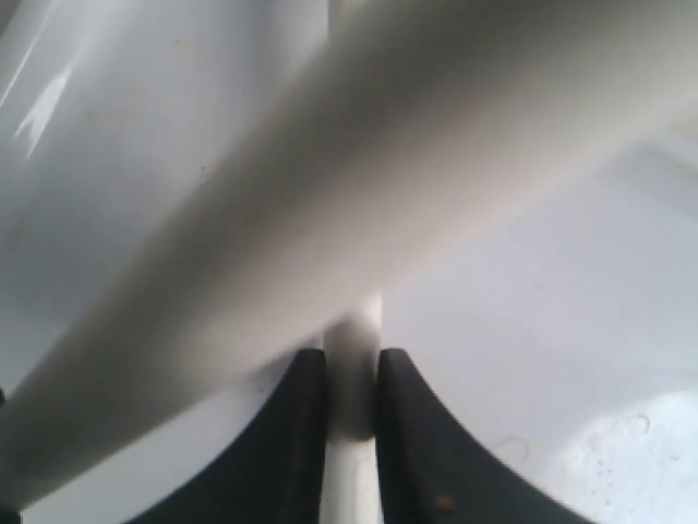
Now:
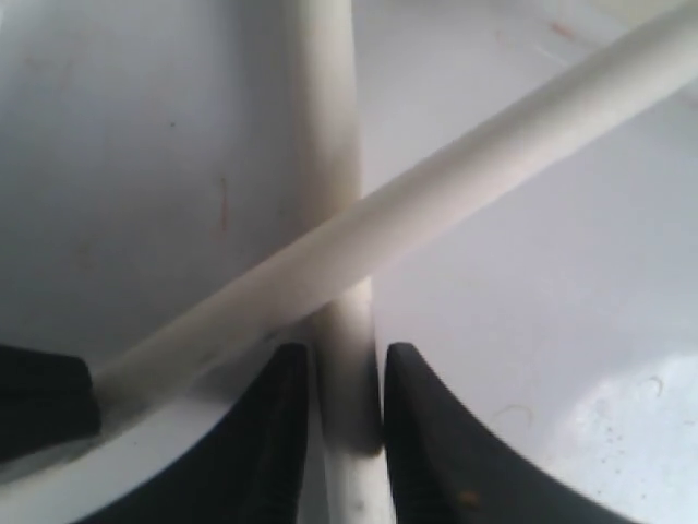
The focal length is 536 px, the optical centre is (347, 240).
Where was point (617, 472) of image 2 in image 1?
[607, 503]
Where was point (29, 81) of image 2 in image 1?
[76, 126]
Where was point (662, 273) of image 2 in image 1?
[650, 316]
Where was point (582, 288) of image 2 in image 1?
[576, 329]
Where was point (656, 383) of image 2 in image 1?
[643, 420]
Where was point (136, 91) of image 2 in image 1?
[172, 137]
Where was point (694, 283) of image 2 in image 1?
[679, 326]
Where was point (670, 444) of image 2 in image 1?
[656, 478]
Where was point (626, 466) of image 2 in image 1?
[615, 498]
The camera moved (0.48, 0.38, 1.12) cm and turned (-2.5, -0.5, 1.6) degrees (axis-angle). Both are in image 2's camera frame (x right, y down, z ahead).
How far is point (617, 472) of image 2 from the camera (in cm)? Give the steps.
Same point in image 1: (607, 503)
Lens distortion: small
Without the rotation = (607, 503) rotated by (2.5, 0.5, -1.6) degrees = (614, 468)
Parallax in y = 468 - 472 = -4 px, too small to triangulate
Depth ≈ 14.3 cm
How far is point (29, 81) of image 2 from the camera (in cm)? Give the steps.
Same point in image 1: (76, 126)
Lens distortion: small
Without the rotation = (76, 126) rotated by (2.5, 0.5, -1.6) degrees = (76, 110)
Parallax in x = 76 - 29 = 47 px
Pixels from centre = 76 - 347 = -271 px
Depth = (focal length × move right - pixels from centre × move ahead) / parallax = (536 × 0.48 - (-271) × 1.12) / 47 = (257.28 - (-303.52)) / 47 = 560.8 / 47 = 11.9 cm
